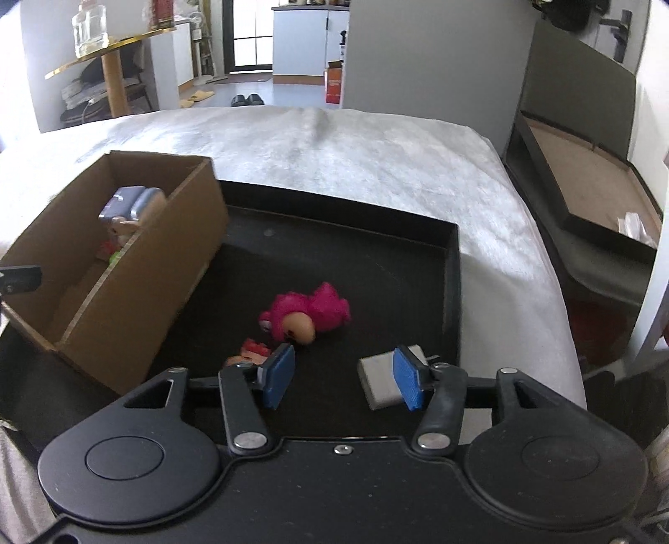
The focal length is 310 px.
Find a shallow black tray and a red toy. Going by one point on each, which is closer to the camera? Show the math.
Shallow black tray: pixel (393, 263), depth ≈ 30.0 cm
Red toy: pixel (296, 316), depth ≈ 21.9 cm
Depths: 21.9 < 30.0
Closer to the camera: red toy
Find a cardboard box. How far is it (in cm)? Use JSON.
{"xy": [105, 318], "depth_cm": 15.2}
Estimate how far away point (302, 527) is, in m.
0.035
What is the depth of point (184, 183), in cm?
21.1
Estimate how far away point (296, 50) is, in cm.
211.9
